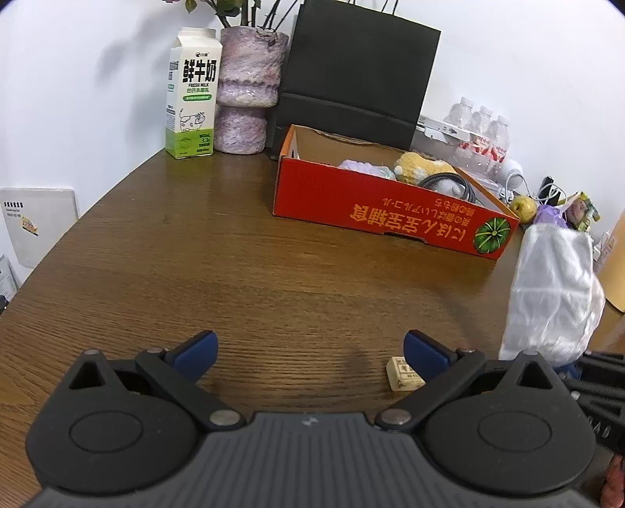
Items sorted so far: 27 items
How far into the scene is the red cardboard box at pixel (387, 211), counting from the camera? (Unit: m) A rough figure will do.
0.32
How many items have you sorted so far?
27 items
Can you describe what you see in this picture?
Your black gripper is over a brown wooden table that holds a carton, a vase, a dark bag, an open box and various other items against a white wall.
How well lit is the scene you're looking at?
Bright and evenly lit
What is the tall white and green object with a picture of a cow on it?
It is a carton of fresh milk.
